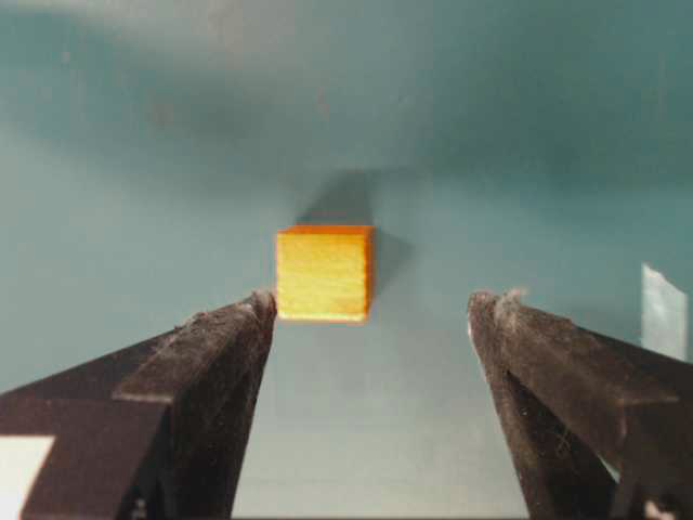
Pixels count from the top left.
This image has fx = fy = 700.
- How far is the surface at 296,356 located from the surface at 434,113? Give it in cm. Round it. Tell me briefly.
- 8 cm
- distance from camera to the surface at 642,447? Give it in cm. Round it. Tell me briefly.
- The depth is 9 cm.
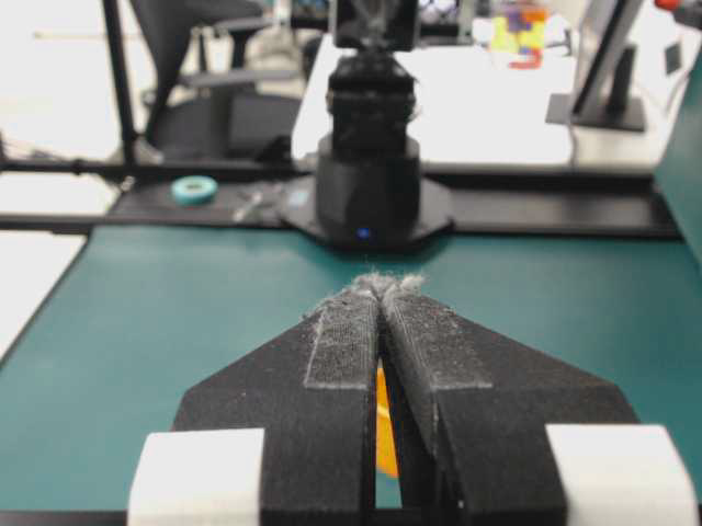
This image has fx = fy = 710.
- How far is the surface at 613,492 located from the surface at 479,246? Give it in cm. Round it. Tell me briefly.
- 70 cm
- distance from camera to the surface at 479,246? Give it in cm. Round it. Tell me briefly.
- The depth is 76 cm.
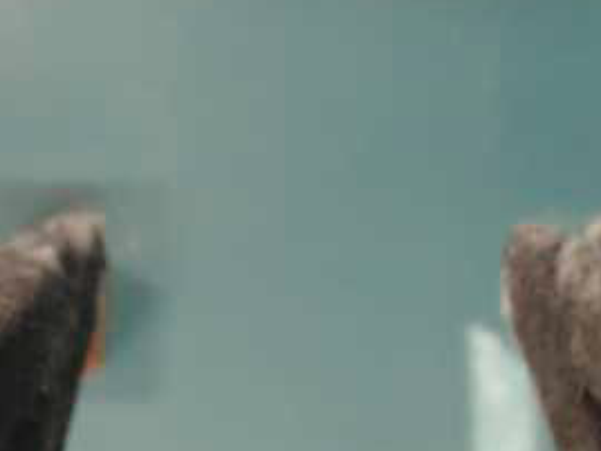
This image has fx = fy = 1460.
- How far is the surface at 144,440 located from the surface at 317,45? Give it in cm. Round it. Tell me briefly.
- 9 cm
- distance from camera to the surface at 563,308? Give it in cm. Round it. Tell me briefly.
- The depth is 14 cm.
